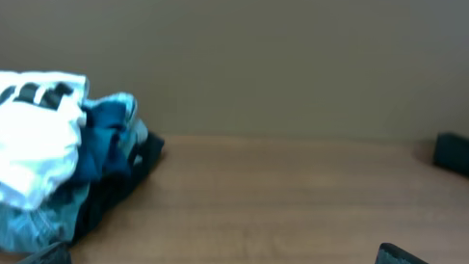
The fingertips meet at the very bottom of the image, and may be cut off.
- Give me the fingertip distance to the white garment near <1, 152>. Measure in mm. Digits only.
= 289
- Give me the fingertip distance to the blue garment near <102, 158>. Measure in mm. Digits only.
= 300
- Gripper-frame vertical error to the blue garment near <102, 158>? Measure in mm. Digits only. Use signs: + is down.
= 97
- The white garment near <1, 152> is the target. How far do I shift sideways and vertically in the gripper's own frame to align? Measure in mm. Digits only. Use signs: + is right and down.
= [-211, 60]
